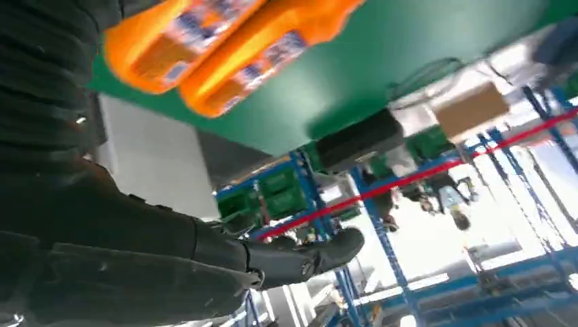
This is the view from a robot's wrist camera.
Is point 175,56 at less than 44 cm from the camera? Yes.
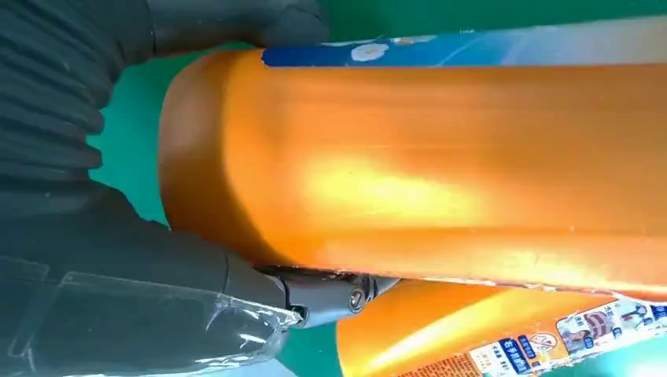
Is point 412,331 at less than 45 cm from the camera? Yes.
